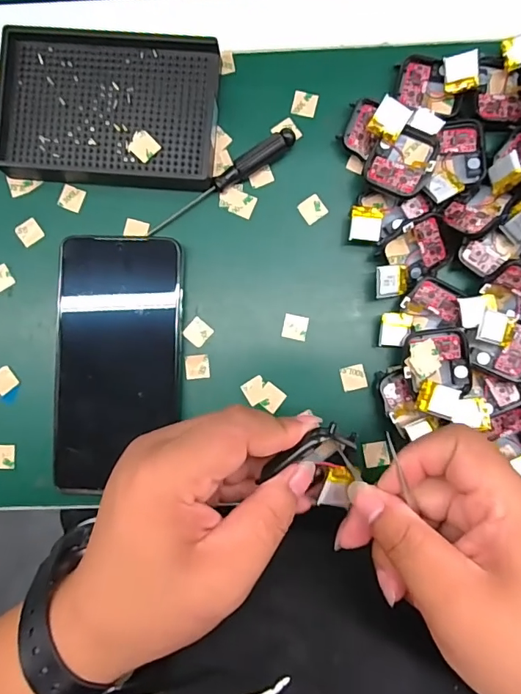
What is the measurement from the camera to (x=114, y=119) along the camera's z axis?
0.295 metres

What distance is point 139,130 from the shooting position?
295 millimetres

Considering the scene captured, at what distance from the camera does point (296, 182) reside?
30.7 centimetres

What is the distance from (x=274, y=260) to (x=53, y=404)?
0.561 feet

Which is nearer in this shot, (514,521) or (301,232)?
(514,521)

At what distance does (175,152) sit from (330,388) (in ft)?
0.599

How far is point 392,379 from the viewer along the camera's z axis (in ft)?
0.981

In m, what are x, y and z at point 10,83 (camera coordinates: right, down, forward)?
(-0.160, -0.169, 0.293)

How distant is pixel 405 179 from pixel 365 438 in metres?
0.165

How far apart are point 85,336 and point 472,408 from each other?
0.239m

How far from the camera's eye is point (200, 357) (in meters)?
0.308

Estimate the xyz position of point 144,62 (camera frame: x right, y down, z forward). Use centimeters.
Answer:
(-7.4, -18.3, 29.5)

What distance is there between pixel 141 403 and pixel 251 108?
0.685 ft

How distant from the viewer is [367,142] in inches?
11.67

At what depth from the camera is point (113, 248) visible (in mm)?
293

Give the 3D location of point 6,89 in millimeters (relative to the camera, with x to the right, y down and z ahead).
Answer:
(-162, -165, 292)

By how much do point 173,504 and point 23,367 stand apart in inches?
6.91

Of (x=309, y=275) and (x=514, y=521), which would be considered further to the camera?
(x=309, y=275)

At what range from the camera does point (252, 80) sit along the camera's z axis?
311mm

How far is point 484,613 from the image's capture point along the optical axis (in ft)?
0.634
